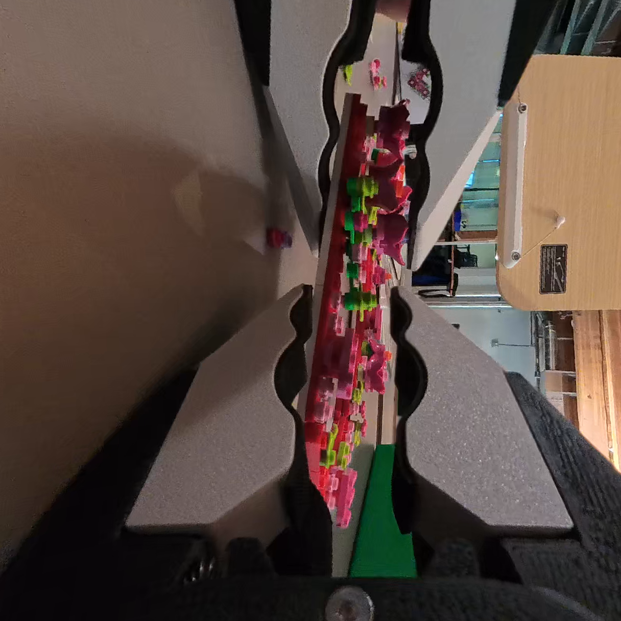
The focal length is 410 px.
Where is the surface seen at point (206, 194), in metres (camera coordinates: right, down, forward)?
(-0.027, -0.031, 0.119)

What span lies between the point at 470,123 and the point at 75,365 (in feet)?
0.426

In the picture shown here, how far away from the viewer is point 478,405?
0.081 meters

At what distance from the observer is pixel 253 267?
0.483 feet

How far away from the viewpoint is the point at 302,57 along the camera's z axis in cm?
13.6

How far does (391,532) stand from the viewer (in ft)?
1.045

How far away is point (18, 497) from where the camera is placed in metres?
0.068

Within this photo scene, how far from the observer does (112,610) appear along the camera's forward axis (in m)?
0.055

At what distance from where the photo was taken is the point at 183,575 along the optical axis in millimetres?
59

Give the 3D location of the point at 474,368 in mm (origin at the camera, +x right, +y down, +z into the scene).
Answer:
(39, 14, 91)

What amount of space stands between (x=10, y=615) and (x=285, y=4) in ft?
0.508

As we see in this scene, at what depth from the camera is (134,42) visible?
93 millimetres

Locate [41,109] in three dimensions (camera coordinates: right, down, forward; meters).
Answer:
(-0.042, -0.032, 0.073)

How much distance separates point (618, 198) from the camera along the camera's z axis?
0.542 metres
